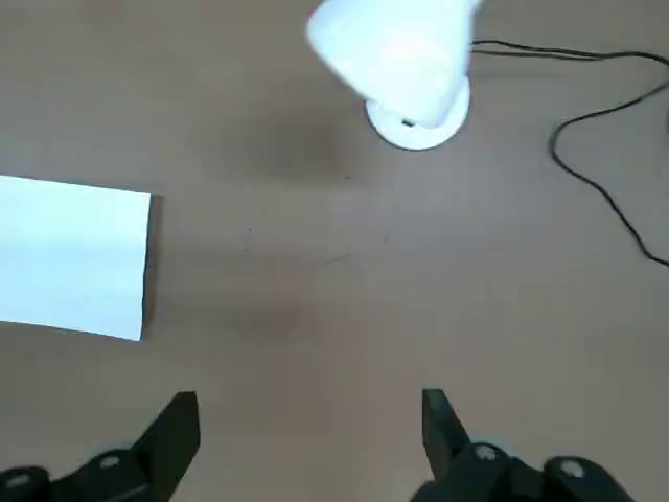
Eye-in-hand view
From the viewpoint of this photo, pixel column 453, row 116 is 0.547 m away.
Of the two, pixel column 234, row 15 and pixel column 146, row 459, the farther is pixel column 234, row 15.
Pixel column 156, row 157 is at a depth of 0.562 m.
In this image, the depth of pixel column 5, row 199 is roughly 0.567 m.
The real-world distance between pixel column 234, row 15 and pixel column 475, row 272 is approximately 0.483 m.
The distance from the camera to pixel column 182, row 138 is 0.559 m.
Measured from the camera, pixel column 475, row 272 is 0.566 m away.
